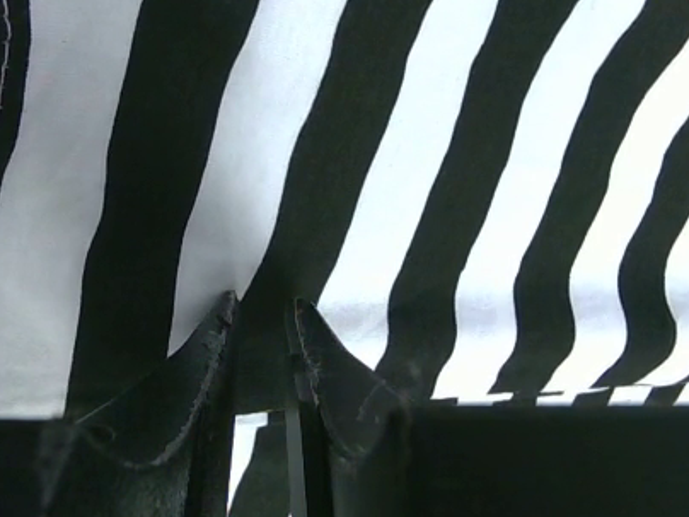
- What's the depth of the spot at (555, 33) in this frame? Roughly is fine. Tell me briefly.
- About 15 cm.
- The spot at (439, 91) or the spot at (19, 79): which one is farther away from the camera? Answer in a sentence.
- The spot at (439, 91) is further.
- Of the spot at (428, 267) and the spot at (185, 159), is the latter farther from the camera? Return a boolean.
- False
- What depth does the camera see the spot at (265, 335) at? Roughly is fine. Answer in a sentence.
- It's 15 cm away.
